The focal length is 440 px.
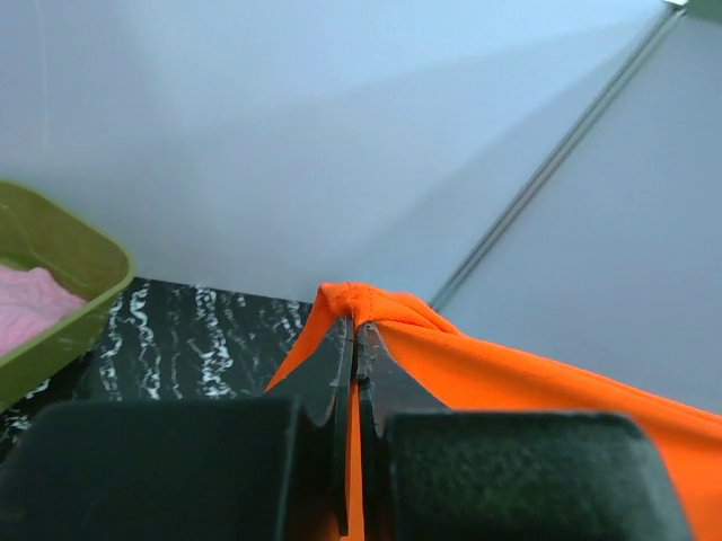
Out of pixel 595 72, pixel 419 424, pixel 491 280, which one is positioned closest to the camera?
pixel 419 424

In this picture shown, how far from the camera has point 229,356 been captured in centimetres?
83.9

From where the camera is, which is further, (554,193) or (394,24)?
(554,193)

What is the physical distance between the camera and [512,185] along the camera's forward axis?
1075mm

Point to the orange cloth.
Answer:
(372,306)

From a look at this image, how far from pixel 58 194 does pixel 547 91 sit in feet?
3.084

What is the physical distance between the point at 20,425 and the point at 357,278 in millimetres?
719

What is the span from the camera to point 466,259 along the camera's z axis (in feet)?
3.949

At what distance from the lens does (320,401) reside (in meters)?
0.079

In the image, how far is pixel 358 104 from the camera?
780 millimetres

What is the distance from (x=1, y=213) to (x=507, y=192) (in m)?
1.007

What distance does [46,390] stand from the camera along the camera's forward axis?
61.7cm

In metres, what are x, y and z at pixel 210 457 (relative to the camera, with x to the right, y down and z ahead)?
(-0.011, 0.013, 0.031)

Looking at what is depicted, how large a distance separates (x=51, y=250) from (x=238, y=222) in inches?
12.33

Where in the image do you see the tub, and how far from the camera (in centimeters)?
(50,242), 68.5 centimeters

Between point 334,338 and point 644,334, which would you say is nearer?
point 334,338

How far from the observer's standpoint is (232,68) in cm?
66.5

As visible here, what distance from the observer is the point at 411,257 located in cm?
112.4

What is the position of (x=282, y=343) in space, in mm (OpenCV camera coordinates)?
(-171, 147, 941)
